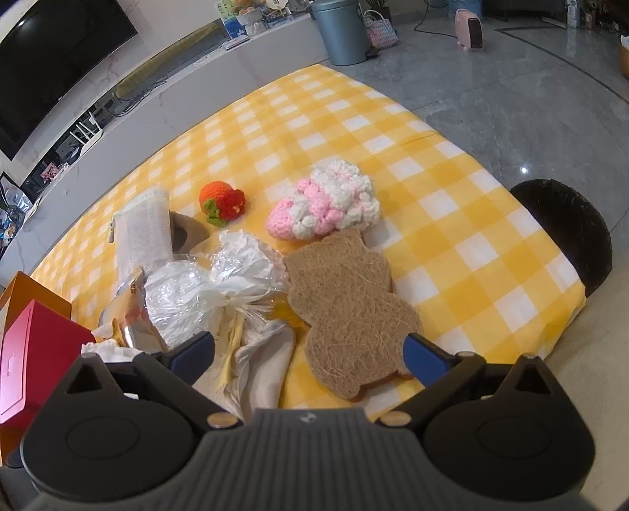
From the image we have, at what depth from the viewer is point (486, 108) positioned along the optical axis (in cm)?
84.5

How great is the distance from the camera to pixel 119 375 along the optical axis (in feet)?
0.24

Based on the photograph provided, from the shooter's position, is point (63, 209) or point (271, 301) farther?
point (63, 209)

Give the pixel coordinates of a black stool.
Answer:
(565,231)

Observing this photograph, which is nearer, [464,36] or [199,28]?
[464,36]

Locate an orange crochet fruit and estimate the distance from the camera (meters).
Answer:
[222, 202], 0.296 meters

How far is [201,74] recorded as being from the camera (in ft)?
4.08

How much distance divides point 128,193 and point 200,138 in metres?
0.17

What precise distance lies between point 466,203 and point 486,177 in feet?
0.14

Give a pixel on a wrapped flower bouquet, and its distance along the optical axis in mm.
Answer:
(220, 283), 210 mm

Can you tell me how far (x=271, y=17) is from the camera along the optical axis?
3.938 feet

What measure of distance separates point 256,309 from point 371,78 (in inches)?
52.63

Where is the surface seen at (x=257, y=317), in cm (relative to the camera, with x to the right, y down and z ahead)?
(-4.0, 4.0, 22.0)

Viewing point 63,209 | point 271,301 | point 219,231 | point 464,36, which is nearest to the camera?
point 271,301

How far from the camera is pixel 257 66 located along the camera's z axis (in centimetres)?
132.1

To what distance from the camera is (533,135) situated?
72.0 centimetres

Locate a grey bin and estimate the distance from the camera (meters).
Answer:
(340, 31), 1.127 meters

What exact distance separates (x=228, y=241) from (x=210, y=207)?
93 millimetres

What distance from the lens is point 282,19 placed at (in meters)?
1.22

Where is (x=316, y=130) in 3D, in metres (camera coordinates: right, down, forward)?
(0.009, -0.172, 0.349)

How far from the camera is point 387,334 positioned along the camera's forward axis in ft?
0.60
